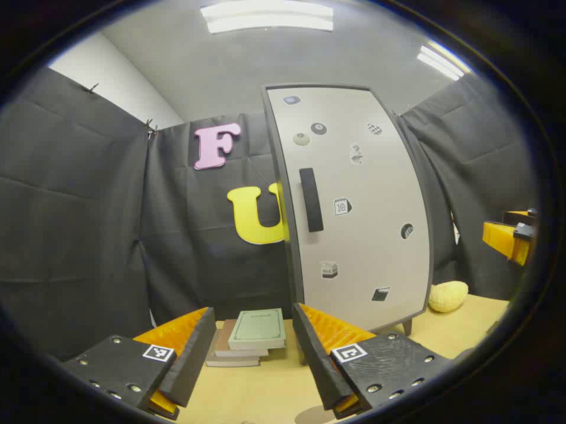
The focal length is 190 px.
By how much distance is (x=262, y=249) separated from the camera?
2.978 ft

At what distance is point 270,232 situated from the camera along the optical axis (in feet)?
2.959

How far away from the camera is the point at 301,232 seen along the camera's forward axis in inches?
16.61

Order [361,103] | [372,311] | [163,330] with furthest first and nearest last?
[361,103], [372,311], [163,330]

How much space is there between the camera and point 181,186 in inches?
36.63

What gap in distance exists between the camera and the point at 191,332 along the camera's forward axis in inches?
3.50

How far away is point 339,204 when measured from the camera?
43.8 centimetres

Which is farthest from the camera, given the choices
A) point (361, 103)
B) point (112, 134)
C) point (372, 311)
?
point (112, 134)

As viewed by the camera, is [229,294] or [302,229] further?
[229,294]

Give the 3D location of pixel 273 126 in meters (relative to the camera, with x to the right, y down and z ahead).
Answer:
(-0.019, -0.267, 0.472)

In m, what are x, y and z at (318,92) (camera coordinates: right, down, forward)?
(0.141, -0.461, 0.515)

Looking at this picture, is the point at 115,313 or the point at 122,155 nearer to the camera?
the point at 115,313

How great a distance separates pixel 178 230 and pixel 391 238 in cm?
93.3

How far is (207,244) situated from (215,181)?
386 mm

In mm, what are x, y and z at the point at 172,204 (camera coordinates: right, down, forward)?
(-595, -51, 893)

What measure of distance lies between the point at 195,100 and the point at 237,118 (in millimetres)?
1553

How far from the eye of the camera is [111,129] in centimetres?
61.3

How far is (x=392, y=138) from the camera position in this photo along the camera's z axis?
47.7 cm

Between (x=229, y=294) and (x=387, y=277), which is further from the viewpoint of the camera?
(x=229, y=294)

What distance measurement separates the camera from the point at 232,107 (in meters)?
2.263

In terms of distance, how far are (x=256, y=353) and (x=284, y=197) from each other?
545 millimetres

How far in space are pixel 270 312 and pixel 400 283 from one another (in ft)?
1.741

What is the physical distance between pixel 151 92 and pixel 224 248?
7.194 feet
